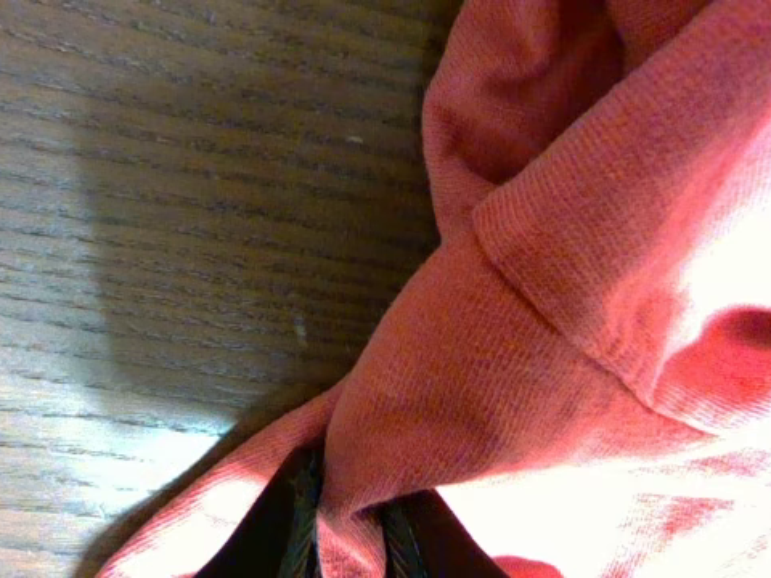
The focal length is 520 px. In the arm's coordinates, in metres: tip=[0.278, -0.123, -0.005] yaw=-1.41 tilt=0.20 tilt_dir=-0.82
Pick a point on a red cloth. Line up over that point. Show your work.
Red cloth: pixel (599, 382)
Spot straight below the gripper: (344, 474)
Gap right in the picture ≈ 0.041 m
Gap up in the picture ≈ 0.021 m
Picture right, in the arm's axes = (cos(yaw), sin(yaw)) = (cos(-1.41), sin(-1.41)) = (0.160, -0.987)
Picture up, in the arm's axes = (-sin(yaw), cos(yaw)) = (0.987, 0.160)
Move = gap right × picture right + gap up × picture up = 0.041 × (0.160, -0.987) + 0.021 × (0.987, 0.160) = (0.027, -0.037) m
Goal = tip + move = (0.278, -0.123) + (0.027, -0.037) = (0.305, -0.160) m
Length of the move = √(0.027² + (-0.037)²) = 0.046 m
Already lined up (within 0.02 m)? 0.046 ≥ 0.02, so no
